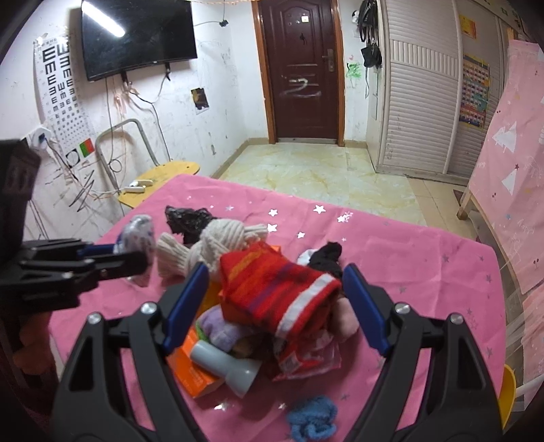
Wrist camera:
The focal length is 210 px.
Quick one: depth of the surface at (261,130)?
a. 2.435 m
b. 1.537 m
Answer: a.
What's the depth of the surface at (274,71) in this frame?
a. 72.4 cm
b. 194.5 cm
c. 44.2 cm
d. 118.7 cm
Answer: b.
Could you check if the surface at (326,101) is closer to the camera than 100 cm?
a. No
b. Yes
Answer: a.
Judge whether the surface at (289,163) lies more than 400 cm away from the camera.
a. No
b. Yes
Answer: a.
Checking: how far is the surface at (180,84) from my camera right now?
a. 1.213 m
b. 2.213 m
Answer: a.
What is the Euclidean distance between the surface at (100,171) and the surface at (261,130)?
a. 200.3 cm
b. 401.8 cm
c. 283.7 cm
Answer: a.
